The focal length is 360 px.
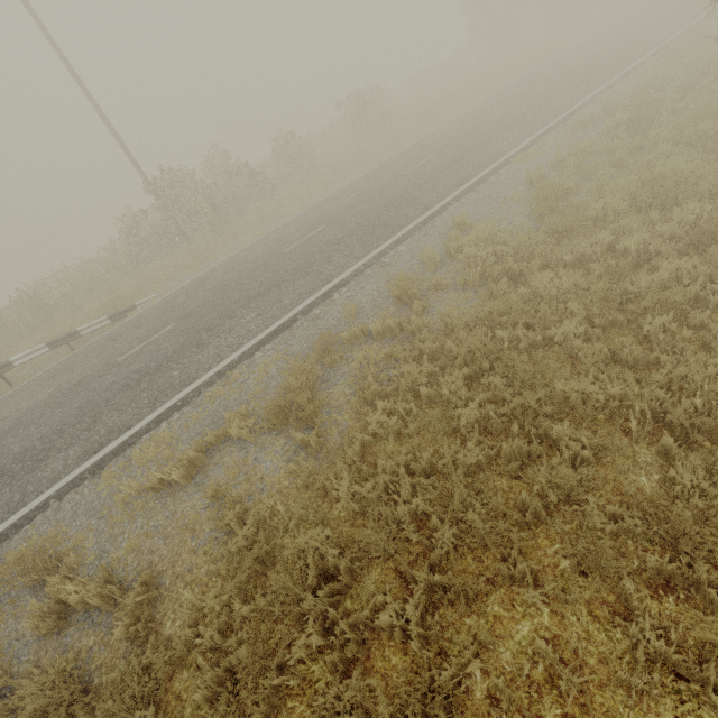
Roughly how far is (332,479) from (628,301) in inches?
206

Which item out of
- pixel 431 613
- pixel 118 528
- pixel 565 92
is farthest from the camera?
pixel 565 92

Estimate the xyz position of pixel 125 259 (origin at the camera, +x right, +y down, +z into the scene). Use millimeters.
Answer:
(-11738, -4982, 18016)

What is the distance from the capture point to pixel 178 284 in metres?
14.4

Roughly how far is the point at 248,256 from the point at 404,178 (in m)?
6.41

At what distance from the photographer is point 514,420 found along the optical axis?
4.76m

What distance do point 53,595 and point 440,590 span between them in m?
4.89

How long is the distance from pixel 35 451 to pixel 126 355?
309 centimetres

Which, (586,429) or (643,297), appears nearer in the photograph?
(586,429)

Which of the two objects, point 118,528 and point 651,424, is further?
point 118,528

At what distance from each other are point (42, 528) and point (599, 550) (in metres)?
8.19

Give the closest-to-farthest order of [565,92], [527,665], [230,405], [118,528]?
[527,665], [118,528], [230,405], [565,92]

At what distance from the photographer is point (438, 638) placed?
333 centimetres

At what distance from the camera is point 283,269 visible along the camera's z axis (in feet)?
35.0

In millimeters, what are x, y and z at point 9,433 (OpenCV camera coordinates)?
(-8556, 1826, 8789)

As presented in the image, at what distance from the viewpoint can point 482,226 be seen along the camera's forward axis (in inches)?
304

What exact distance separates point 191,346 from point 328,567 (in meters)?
6.86

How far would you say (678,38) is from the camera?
1499 cm

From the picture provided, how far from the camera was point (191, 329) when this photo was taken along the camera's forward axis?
9719 millimetres

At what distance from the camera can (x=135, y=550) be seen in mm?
5113

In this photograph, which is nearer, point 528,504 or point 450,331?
point 528,504

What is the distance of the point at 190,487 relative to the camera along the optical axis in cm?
566
